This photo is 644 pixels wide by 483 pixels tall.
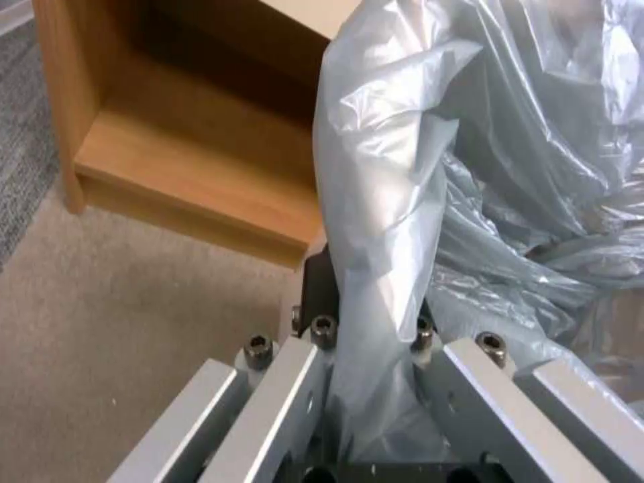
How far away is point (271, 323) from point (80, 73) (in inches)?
12.25

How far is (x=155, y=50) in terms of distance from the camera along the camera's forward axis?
500 millimetres

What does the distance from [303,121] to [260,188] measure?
162 millimetres

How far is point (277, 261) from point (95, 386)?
0.812 feet

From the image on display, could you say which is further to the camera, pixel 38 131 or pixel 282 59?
pixel 282 59

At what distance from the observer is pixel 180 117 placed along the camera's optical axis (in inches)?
18.21

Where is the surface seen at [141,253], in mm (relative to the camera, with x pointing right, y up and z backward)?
(-233, -11, -418)

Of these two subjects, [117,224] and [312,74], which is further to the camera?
[312,74]

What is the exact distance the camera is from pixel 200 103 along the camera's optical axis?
49.2 cm

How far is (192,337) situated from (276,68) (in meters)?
0.406

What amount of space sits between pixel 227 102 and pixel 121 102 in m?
0.149

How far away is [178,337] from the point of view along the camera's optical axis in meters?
0.394

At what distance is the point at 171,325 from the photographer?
1.302 ft

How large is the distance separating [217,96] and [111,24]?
0.152m

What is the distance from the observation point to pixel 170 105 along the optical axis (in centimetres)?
46.5

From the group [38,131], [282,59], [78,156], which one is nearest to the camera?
[78,156]

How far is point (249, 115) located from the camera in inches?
20.72

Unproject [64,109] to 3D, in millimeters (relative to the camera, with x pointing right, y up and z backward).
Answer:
(-266, 103, -332)

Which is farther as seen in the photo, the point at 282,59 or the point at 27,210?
the point at 282,59

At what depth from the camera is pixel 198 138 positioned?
0.459m

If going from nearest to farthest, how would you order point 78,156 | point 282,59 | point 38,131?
point 78,156 < point 38,131 < point 282,59

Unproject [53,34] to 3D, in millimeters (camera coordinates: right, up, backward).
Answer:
(-244, 141, -292)

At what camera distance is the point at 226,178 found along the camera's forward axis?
451mm
